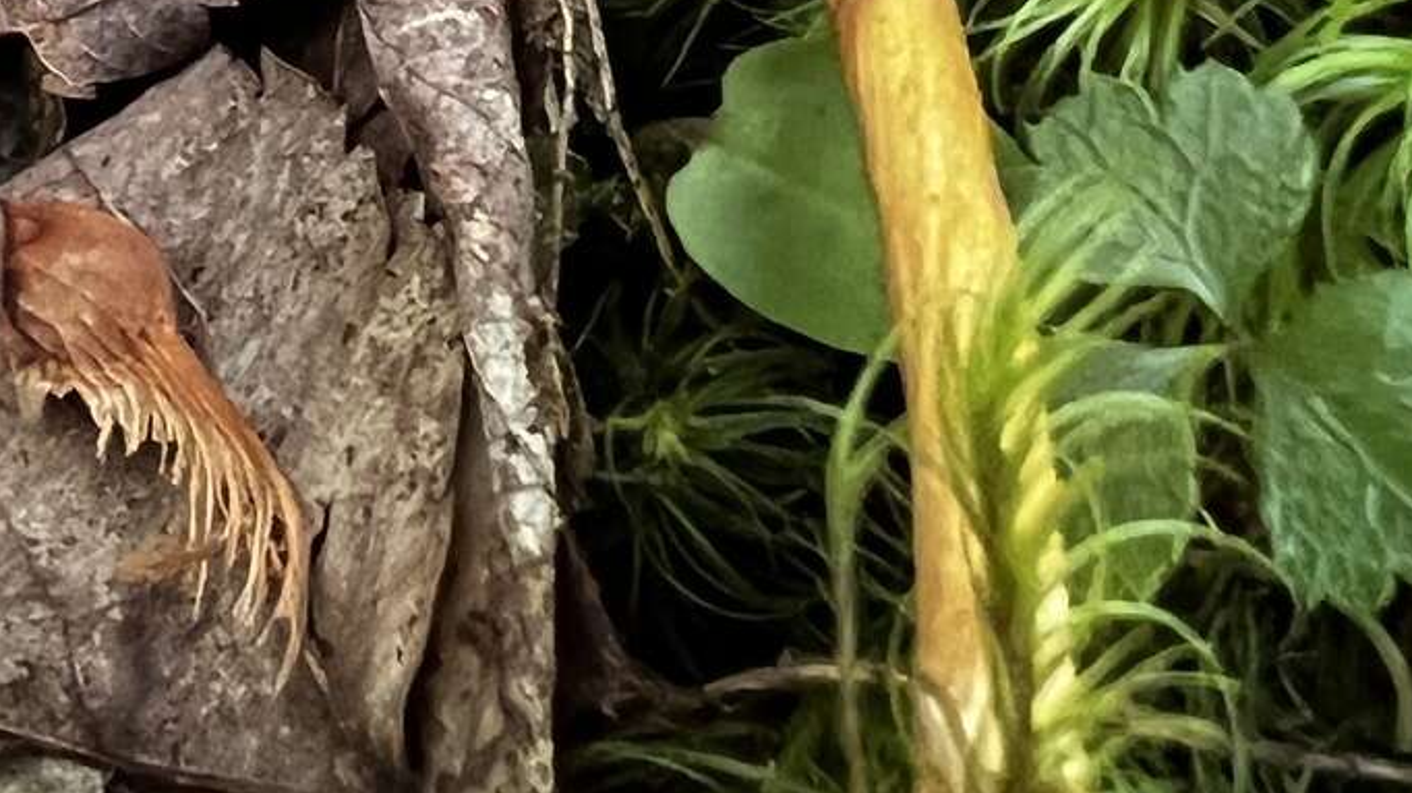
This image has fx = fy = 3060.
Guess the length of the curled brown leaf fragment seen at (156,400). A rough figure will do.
2 centimeters
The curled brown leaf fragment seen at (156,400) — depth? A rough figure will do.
12 centimeters
